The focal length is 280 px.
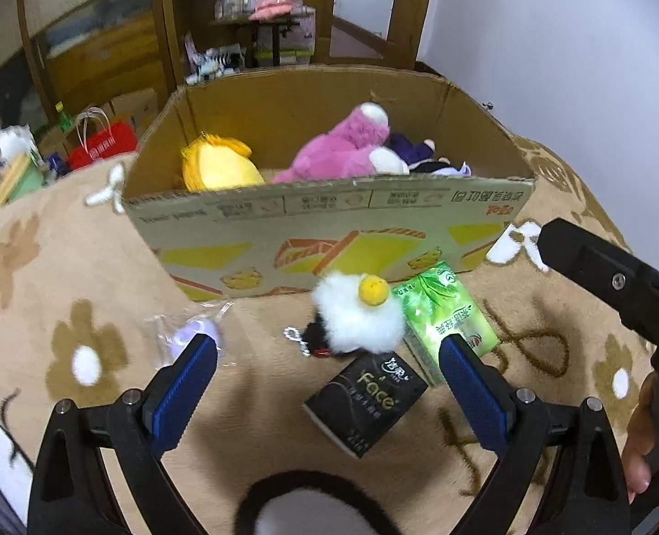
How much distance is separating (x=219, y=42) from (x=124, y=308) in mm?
1295

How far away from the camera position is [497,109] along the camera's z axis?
1099 millimetres

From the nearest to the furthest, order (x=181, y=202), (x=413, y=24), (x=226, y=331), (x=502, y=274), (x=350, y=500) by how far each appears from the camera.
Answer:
(x=181, y=202) → (x=350, y=500) → (x=226, y=331) → (x=502, y=274) → (x=413, y=24)

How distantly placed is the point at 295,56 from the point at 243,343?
53.23 inches

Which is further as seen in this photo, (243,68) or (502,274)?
(243,68)

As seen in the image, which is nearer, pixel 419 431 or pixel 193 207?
pixel 193 207

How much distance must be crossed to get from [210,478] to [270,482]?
39 mm

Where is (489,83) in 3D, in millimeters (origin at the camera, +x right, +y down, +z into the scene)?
(845, -960, 1068)

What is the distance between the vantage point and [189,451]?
0.135 m

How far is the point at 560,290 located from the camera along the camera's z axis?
0.684 ft

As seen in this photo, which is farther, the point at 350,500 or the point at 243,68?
the point at 243,68

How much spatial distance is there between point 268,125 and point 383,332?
7.49 inches

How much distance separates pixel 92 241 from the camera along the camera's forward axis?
20.8 cm

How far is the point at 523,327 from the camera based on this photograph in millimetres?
189

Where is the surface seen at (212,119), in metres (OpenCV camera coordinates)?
(-0.099, -0.124, 0.199)

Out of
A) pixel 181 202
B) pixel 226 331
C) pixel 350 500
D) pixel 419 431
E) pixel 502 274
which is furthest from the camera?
pixel 502 274

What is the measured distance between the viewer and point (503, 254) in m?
0.225

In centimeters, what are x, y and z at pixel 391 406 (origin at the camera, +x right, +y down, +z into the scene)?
(3.5, 7.8, 14.2)

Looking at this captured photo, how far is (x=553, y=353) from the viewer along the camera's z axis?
17.6cm

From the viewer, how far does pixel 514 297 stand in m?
0.204

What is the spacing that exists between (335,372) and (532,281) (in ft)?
0.643

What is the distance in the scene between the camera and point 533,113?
0.883 meters

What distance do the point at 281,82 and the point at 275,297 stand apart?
0.167 meters
